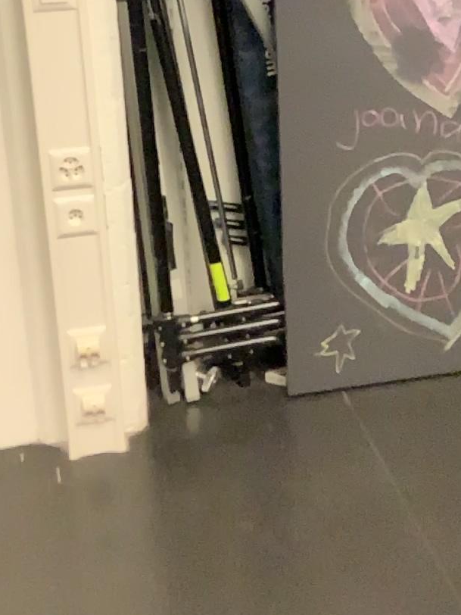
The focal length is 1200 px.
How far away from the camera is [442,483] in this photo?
2.67 metres

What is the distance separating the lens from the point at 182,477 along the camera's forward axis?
277cm

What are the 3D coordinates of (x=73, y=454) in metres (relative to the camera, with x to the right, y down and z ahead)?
(-0.36, 0.33, 2.87)

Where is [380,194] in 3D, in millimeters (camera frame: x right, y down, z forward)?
(361, -272, 2876)

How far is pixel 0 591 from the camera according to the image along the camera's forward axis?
2.45m

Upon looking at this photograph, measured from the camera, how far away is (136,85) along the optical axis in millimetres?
2947

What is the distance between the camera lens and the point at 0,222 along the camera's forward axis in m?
2.71

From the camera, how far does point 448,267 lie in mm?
2988

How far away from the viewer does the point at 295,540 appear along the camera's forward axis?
2531mm

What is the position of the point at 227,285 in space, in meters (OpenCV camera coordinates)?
(-0.01, -0.06, 3.16)

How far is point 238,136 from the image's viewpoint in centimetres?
293

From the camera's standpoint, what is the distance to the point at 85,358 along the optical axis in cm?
278
